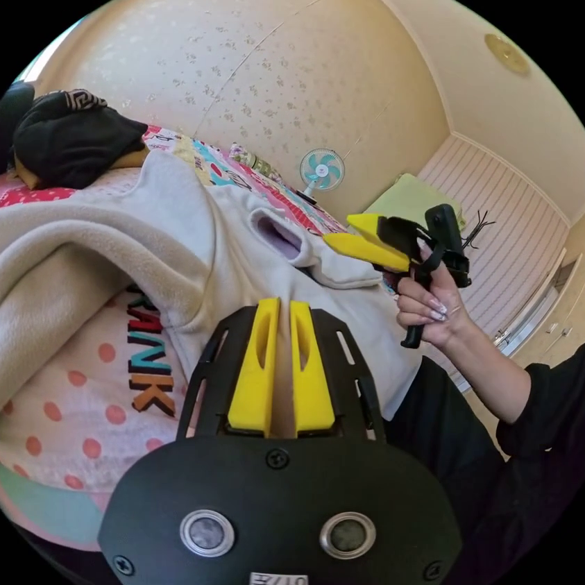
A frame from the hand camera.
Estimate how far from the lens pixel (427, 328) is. 0.6 ft.
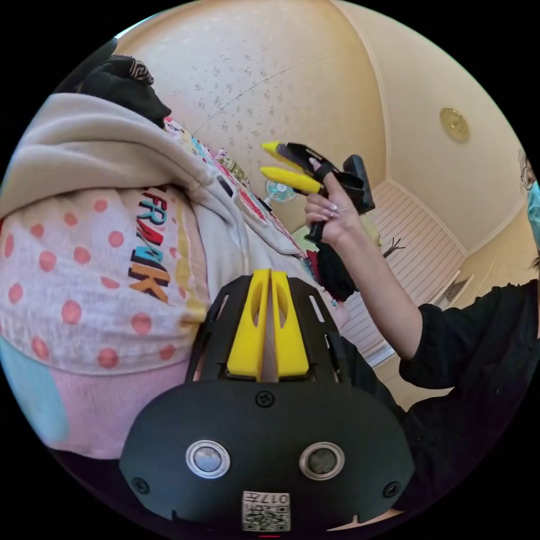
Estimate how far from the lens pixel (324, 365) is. 0.2 ft.
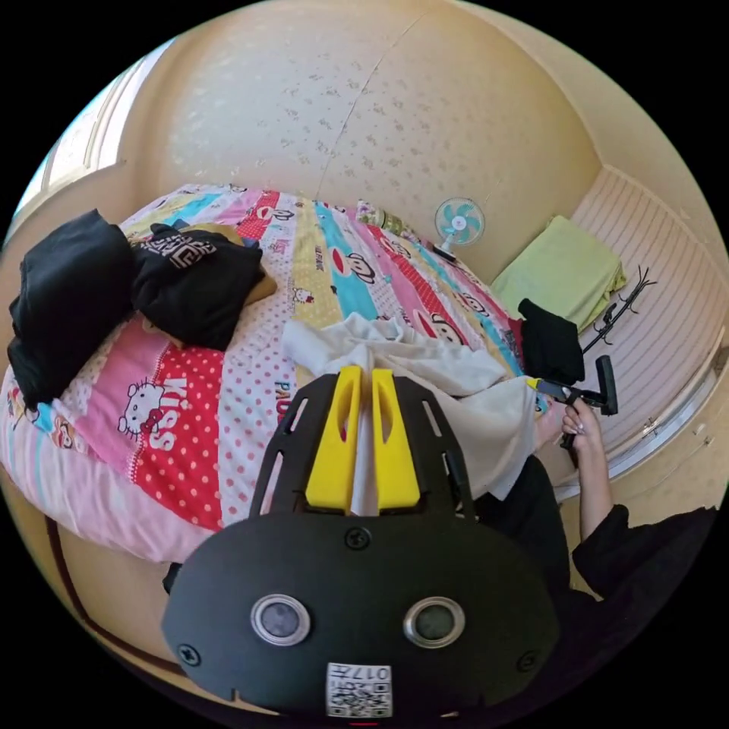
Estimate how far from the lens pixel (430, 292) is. 2.6 ft.
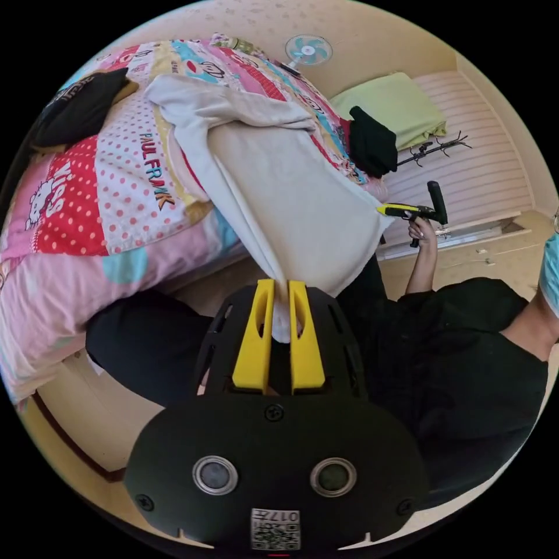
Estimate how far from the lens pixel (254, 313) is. 0.3 ft.
